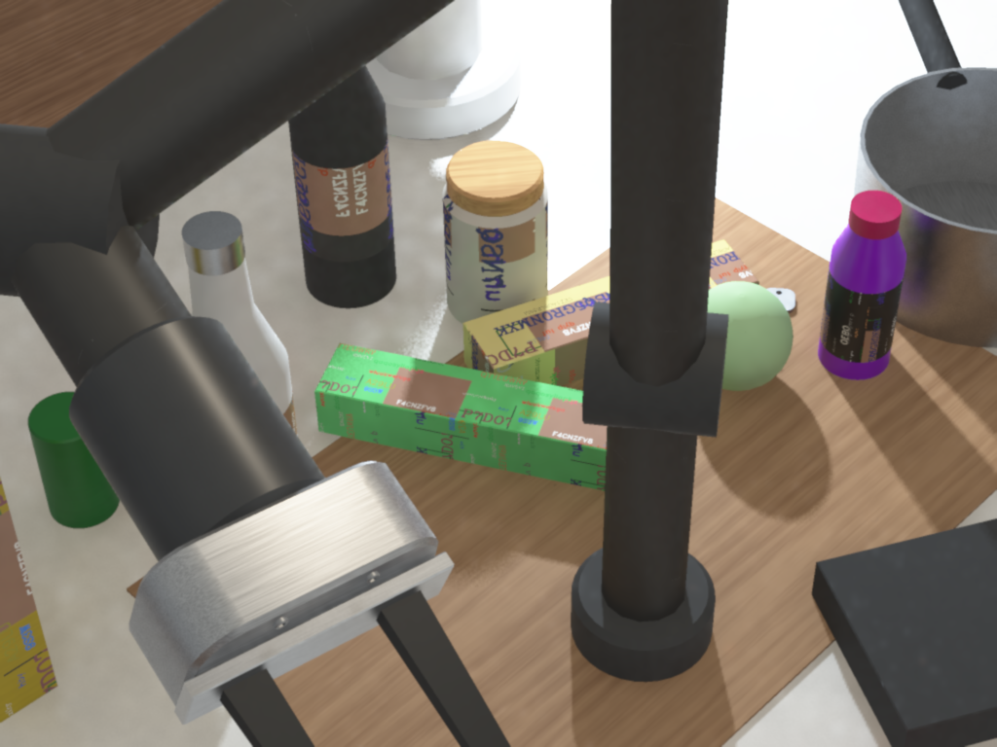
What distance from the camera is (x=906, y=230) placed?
48.45 inches

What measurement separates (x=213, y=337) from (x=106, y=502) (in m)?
0.53

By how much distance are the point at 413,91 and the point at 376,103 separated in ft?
0.66

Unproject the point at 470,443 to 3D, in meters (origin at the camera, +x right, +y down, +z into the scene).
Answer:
(-0.016, 0.041, 1.187)

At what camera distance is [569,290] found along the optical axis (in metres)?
1.26

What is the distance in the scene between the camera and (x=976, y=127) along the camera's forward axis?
134.7cm

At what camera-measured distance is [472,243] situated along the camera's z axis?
1225 millimetres

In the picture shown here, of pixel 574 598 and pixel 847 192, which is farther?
pixel 847 192

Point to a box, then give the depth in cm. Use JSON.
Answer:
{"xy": [461, 415], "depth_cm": 117.9}

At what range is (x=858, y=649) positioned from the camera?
1.07 meters

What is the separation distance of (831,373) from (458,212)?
253mm

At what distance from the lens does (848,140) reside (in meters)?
1.42

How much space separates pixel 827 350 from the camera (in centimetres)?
124.4

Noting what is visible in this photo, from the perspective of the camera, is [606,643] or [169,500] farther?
[606,643]

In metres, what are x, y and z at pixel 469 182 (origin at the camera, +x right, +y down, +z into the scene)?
(-0.017, -0.115, 1.212)

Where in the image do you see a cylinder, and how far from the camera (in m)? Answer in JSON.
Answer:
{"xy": [68, 467], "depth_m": 1.133}

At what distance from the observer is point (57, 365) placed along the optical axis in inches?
49.97

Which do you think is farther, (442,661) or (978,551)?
(978,551)

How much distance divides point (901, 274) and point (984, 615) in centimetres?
22.5
